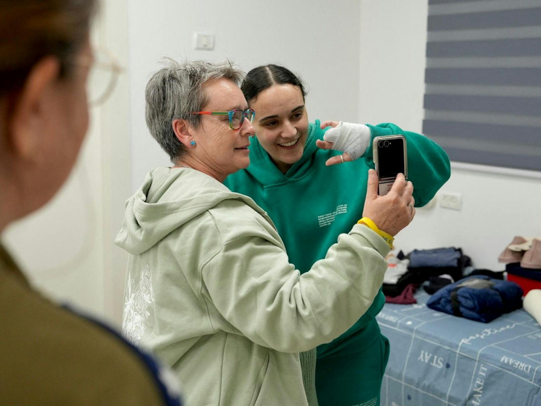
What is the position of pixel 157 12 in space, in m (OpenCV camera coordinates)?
(-0.60, -1.01, 3.08)

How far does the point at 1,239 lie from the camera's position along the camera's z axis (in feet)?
1.44

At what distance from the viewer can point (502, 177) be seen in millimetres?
3271

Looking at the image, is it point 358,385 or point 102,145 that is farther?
point 102,145

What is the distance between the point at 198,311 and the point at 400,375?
5.80 ft

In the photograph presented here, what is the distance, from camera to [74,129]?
0.44m

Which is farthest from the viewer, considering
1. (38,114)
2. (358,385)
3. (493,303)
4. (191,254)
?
(493,303)

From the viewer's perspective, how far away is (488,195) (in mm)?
3332

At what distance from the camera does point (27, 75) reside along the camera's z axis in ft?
1.25

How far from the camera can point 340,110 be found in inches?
158

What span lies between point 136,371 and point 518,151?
126 inches

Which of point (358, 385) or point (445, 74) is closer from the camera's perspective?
point (358, 385)

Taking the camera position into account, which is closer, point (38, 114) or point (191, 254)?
point (38, 114)

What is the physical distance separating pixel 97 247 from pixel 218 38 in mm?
1360

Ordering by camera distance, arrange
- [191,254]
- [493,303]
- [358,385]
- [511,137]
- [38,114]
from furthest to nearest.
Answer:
[511,137] → [493,303] → [358,385] → [191,254] → [38,114]

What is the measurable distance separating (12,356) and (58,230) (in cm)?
274

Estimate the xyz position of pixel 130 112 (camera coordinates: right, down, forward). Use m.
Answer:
(-0.74, -0.48, 3.05)

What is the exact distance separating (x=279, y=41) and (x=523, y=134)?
155cm

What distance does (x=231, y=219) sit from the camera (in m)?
1.13

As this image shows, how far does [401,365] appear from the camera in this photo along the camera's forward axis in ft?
8.77

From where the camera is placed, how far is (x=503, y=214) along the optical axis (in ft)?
10.7

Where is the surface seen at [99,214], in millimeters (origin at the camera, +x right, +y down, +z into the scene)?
(-898, 60, 3045)

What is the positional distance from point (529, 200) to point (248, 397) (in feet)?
8.20
